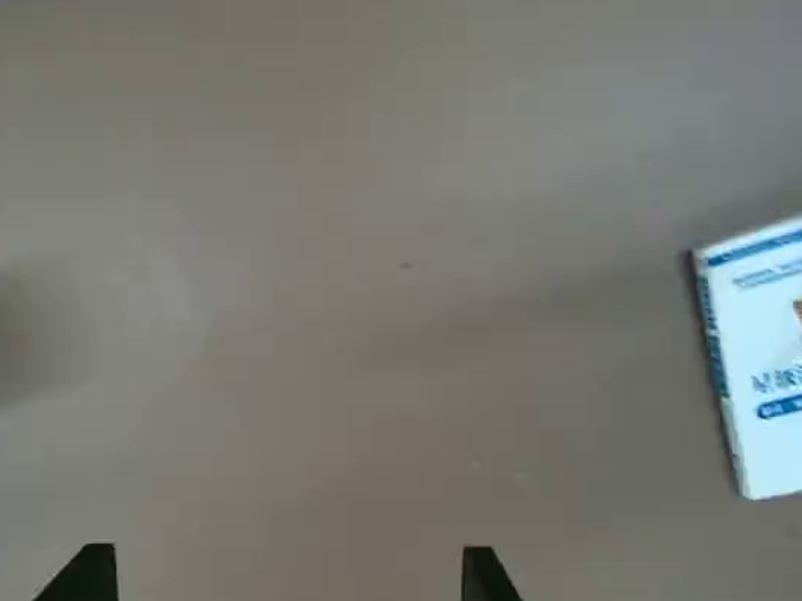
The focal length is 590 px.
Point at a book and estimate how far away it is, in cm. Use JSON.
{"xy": [752, 272], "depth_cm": 48.4}
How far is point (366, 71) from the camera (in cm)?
48.4
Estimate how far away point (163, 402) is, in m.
0.532
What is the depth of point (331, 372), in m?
0.527
